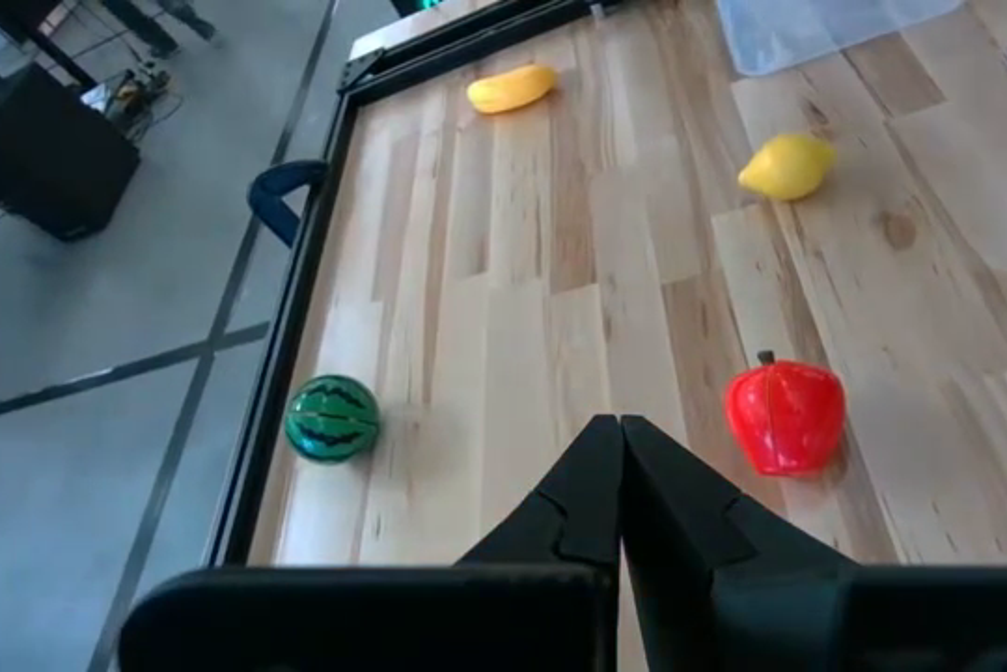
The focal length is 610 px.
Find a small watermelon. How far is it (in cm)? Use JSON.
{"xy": [331, 422], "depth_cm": 40.1}
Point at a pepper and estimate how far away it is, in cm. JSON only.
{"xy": [786, 398], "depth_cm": 29.8}
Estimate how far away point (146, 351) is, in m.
2.310
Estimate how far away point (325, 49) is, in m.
3.275
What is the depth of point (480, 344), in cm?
45.1
